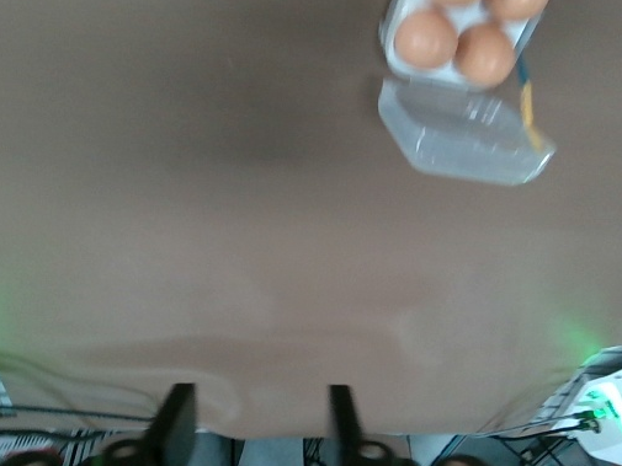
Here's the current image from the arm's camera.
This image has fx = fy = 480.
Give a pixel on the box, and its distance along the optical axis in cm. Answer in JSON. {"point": [400, 6], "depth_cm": 33.6}
